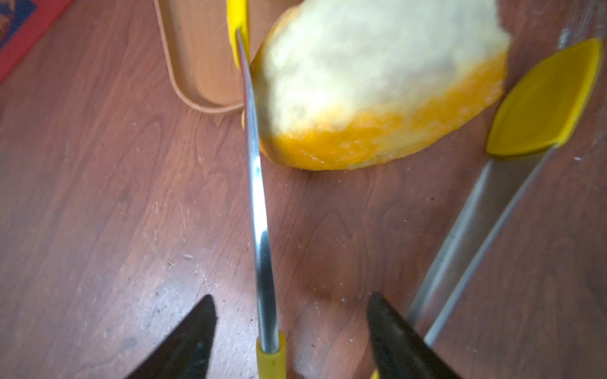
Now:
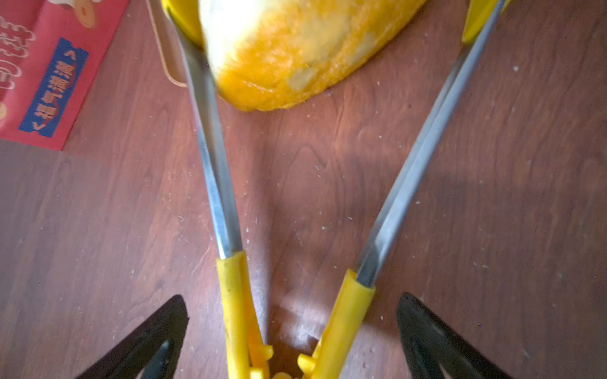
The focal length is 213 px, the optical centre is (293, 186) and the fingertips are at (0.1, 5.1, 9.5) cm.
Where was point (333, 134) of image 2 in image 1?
[362, 206]
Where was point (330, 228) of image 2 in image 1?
[350, 300]
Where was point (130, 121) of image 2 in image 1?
[99, 121]
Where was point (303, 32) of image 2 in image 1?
[391, 136]
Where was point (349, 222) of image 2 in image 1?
[368, 297]
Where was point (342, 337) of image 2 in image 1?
out of view
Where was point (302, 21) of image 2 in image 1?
[396, 129]
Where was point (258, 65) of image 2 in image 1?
[330, 146]
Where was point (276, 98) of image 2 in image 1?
[322, 166]
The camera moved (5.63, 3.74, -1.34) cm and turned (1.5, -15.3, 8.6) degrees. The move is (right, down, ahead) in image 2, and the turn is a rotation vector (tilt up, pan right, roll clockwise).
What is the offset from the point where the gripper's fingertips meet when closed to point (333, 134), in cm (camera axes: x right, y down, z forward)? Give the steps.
Same point in image 1: (362, 206)
Lens distortion: small
Without the rotation = (362, 206) rotated by (-1.5, 15.3, -8.6) degrees = (436, 198)
Shift in x = 436 - 333 = 103 px
Pixels from centre = 436 - 293 = 143 px
Depth = (focal length * move right - pixels from centre * move ahead) / shift = (213 * 5.63 - 143 * (-1.34)) / 103 = (1199.19 - (-191.62)) / 103 = 1390.81 / 103 = 13.5 cm
Right of the camera: about 2.5 cm
Down from the camera: about -3.1 cm
From the fingertips = (right, down, depth) - fingertips = (2.5, -3.1, 13.5) - (0.1, 5.1, 9.5) = (2.4, -8.2, 4.0) cm
Would the fingertips close on that exact spot? no
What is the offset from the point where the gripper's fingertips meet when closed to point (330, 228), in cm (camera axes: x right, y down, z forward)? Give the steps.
Same point in image 1: (350, 300)
Lens distortion: small
Without the rotation = (350, 300) rotated by (-1.5, 15.3, -8.6) degrees = (439, 307)
Shift in x = 439 - 330 = 109 px
Pixels from centre = 439 - 293 = 146 px
Depth = (focal length * move right - pixels from centre * move ahead) / shift = (213 * 5.63 - 146 * (-1.34)) / 109 = (1199.19 - (-195.64)) / 109 = 1394.83 / 109 = 12.8 cm
Right of the camera: about 2.2 cm
Down from the camera: about 2.3 cm
From the fingertips = (right, down, depth) - fingertips = (2.2, 2.3, 12.8) - (0.1, 5.1, 9.5) = (2.1, -2.8, 3.3) cm
Would the fingertips close on that exact spot? no
